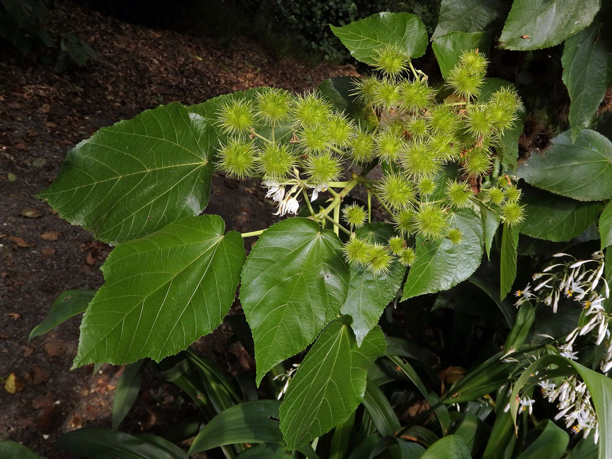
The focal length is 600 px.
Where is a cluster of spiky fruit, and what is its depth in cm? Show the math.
Location: (386, 142)
Endpoints: (223, 144), (494, 154)
Apparent size = sqrt((494 - 223)^2 + (154 - 144)^2) = 271 px
Physical size: about 28.5 cm
Distance from the camera = focal length * physical size / apparent size = 600 * 28.5 / 271 = 63.1 cm
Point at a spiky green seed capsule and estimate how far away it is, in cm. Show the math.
Location: (394, 190)
Endpoints: (379, 182), (412, 200)
Apparent size = sqrt((412 - 379)^2 + (200 - 182)^2) = 38 px
Physical size: about 3.8 cm
Distance from the camera = focal length * physical size / apparent size = 600 * 3.8 / 38 = 60.0 cm
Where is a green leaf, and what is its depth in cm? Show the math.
Location: (137, 174)
Endpoints: (57, 211), (215, 137)
Apparent size = sqrt((215 - 57)^2 + (211 - 137)^2) = 174 px
Physical size: about 19.7 cm
Distance from the camera = focal length * physical size / apparent size = 600 * 19.7 / 174 = 67.9 cm
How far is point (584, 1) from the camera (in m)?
0.710
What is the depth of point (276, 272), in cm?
60.9
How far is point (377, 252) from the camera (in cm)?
60.3
